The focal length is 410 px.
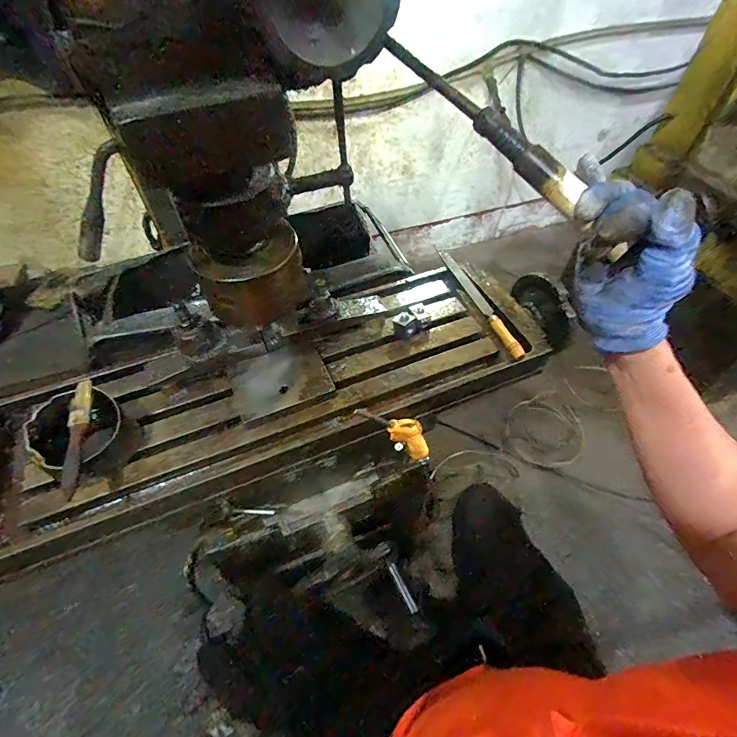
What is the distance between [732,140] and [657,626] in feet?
4.310

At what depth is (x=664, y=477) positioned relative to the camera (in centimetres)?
34.7

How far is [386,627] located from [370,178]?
5.194ft

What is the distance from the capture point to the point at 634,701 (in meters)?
0.226

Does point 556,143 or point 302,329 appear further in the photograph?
point 556,143

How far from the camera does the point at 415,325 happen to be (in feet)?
2.043

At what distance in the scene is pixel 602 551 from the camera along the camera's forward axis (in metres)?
1.284

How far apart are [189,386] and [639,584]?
1398 mm

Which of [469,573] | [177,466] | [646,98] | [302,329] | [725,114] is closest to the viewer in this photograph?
[177,466]

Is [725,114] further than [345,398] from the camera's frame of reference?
Yes

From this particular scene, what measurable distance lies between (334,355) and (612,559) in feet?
4.021

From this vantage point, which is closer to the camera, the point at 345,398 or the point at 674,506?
the point at 674,506

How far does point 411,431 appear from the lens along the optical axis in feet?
1.859

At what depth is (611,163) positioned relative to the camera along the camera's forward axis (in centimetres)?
149.9

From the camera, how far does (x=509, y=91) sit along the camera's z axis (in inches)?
62.21

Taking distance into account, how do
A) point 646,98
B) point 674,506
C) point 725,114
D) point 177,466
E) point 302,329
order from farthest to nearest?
point 646,98, point 725,114, point 302,329, point 177,466, point 674,506

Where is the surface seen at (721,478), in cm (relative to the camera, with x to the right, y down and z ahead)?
(28.2, 8.8, 32.5)

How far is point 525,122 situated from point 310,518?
6.065ft

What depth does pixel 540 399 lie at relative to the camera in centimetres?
144.2

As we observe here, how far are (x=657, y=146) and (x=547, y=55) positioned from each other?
2.094 ft

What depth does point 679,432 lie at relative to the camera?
1.086 feet

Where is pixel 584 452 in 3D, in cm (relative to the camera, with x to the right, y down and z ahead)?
(75.0, 29.1, 141.4)

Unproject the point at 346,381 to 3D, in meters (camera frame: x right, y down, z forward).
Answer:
(-0.031, 0.019, 0.572)
